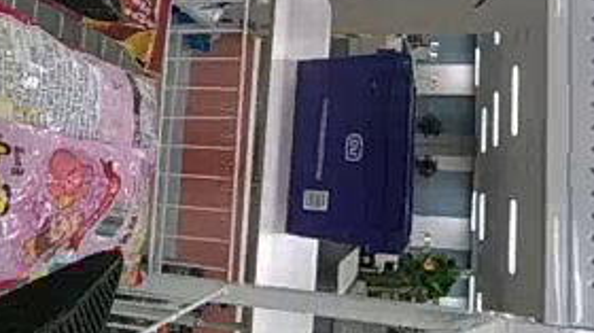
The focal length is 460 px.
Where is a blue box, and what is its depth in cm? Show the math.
Location: (355, 109)
Endpoints: (348, 242), (358, 58)
Apparent size = √((358 - 348)² + (242 - 58)²) = 184 px
Physical size ≈ 49.6 cm
Depth = focal length × physical size / apparent size = 460 × 49.6 / 184 = 124.0 cm
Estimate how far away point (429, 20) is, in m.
2.473
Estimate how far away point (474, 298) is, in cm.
853.7
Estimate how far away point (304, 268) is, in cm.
146.3
